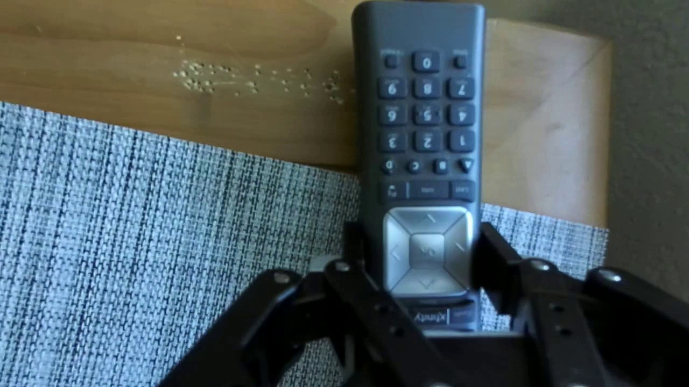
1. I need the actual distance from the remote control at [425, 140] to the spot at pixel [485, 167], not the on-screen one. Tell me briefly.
Roughly 6.3 cm.
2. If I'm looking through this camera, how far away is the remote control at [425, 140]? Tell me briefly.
Estimated at 14.8 cm.
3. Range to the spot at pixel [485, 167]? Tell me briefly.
Its depth is about 19.6 cm.
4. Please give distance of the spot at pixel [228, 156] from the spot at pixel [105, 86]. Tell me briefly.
Roughly 5.6 cm.
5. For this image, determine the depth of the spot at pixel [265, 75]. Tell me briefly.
17.6 cm, roughly.
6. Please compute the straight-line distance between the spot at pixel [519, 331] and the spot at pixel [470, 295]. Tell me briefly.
It's about 4.3 cm.
